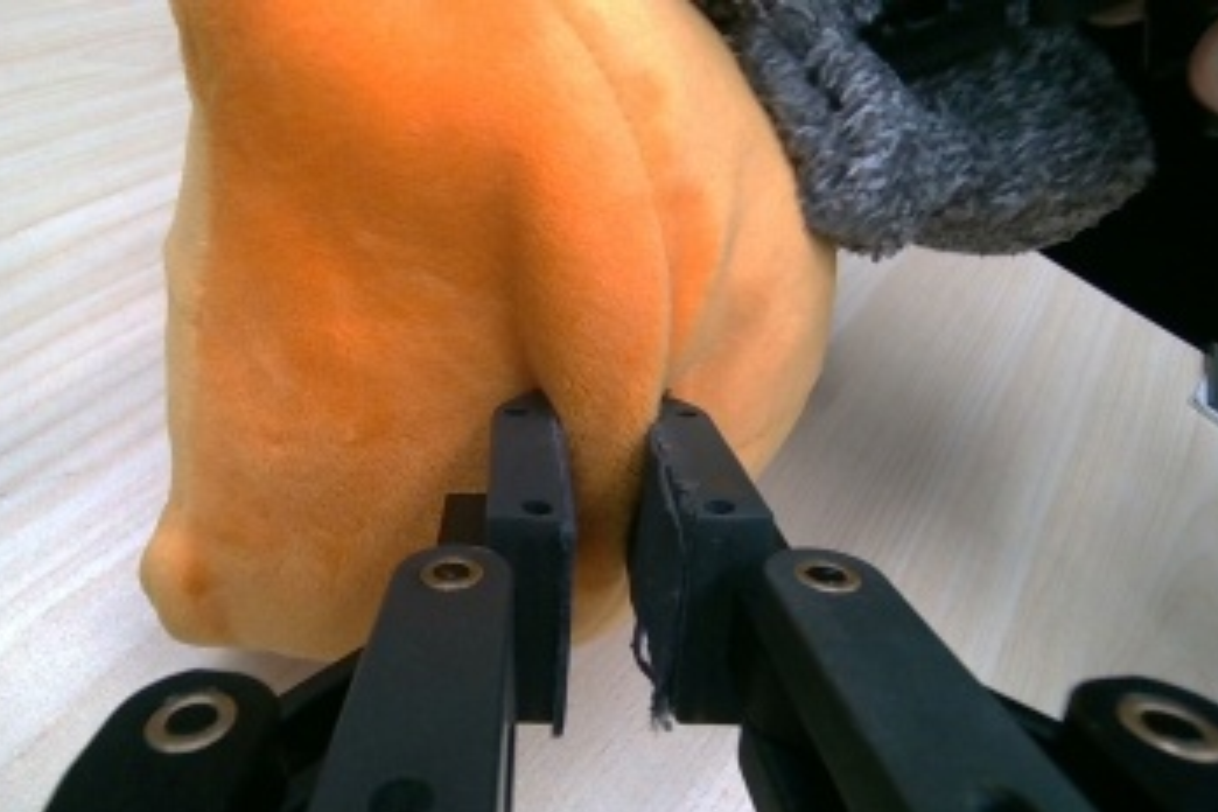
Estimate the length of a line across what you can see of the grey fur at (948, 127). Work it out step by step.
Physical span ≈ 6.5 cm
Opposite edges: (778, 127), (1146, 127)
Apparent span = 1146 - 778 = 368 px
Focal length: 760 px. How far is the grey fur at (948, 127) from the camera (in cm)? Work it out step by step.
Distance = focal length × physical span / apparent span = 760 × 6.5 / 368 = 13.4 cm
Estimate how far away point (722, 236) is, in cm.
11.6
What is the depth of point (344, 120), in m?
0.095
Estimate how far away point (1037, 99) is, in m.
0.133
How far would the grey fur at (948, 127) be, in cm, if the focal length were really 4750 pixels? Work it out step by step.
Distance = focal length × physical span / apparent span = 4750 × 6.5 / 368 = 83.9 cm
